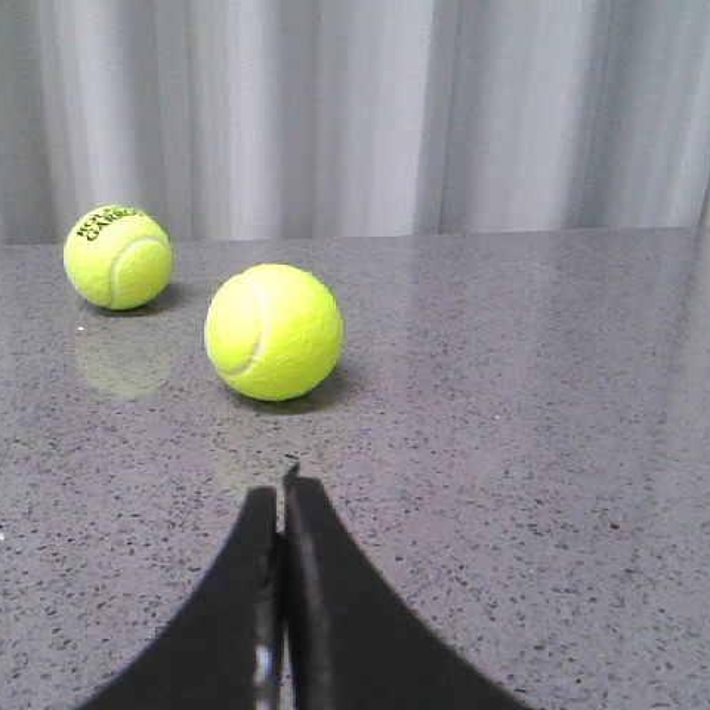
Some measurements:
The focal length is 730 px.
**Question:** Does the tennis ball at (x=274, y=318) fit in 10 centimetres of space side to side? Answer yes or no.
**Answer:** yes

